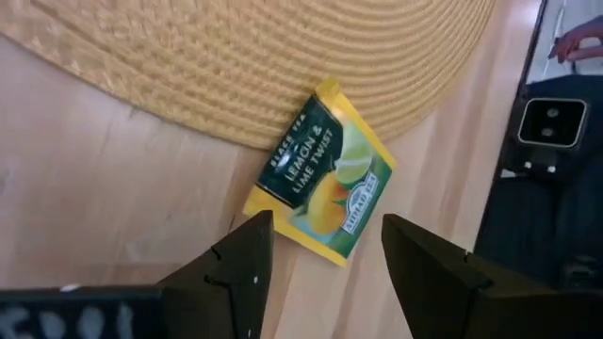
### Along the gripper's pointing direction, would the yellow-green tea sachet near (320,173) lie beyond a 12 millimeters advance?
yes

